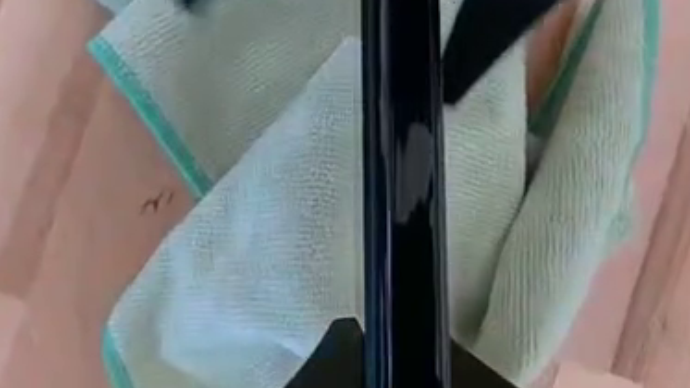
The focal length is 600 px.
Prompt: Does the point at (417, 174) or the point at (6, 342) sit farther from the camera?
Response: The point at (6, 342).

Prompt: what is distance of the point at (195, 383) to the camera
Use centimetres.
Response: 22.2 cm.

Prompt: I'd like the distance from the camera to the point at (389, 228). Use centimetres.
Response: 7.5 cm.

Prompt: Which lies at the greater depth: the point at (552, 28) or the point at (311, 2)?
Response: The point at (552, 28).

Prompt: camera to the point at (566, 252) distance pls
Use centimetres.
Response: 20.6 cm.

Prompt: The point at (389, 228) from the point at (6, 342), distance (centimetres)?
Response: 20.6 cm.

